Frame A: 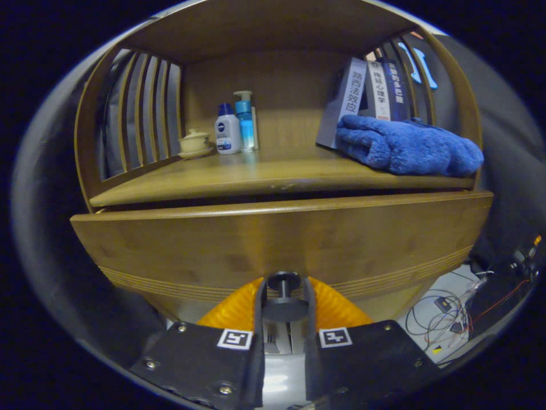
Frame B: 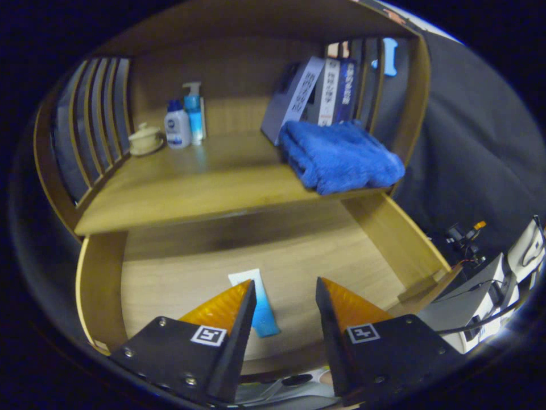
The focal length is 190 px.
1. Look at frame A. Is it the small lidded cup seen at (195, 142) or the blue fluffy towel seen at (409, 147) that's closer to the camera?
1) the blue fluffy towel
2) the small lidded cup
1
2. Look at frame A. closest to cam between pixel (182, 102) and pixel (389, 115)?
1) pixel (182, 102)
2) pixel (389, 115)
2
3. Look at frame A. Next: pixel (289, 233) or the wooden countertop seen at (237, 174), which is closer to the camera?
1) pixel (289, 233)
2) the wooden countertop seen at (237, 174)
1
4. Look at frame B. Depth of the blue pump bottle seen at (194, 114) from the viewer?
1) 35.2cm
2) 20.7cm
1
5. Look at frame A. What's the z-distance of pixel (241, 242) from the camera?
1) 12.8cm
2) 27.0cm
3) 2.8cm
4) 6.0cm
1
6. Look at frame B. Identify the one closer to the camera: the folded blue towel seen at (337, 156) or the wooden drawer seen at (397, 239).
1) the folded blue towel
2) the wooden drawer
1
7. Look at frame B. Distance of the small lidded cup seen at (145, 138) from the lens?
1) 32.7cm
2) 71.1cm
1
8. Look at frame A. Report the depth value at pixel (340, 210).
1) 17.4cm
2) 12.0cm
2
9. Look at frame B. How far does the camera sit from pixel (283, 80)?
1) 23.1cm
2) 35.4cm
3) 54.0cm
2
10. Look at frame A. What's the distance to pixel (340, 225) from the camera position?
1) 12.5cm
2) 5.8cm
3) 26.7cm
1
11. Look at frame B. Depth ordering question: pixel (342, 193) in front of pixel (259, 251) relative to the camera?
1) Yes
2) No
1
